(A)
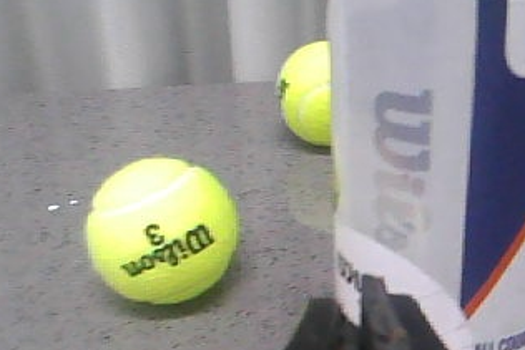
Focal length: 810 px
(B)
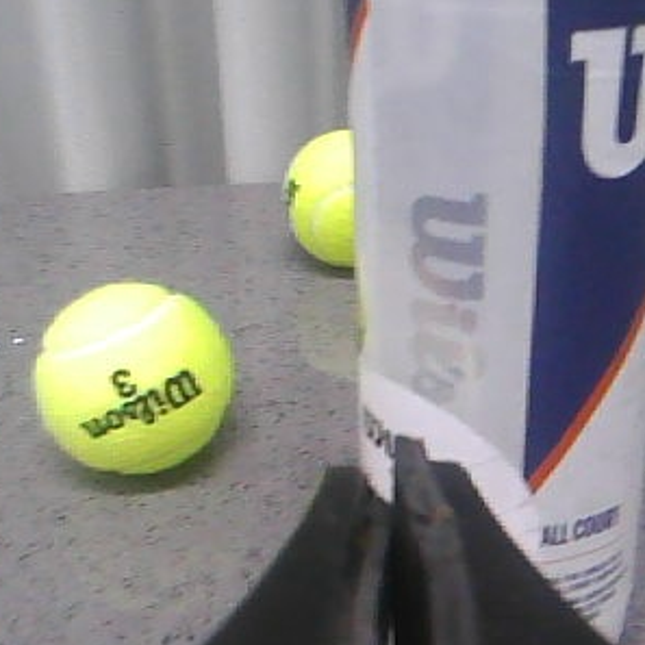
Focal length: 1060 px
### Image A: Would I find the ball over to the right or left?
left

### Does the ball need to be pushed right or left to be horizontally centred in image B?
right

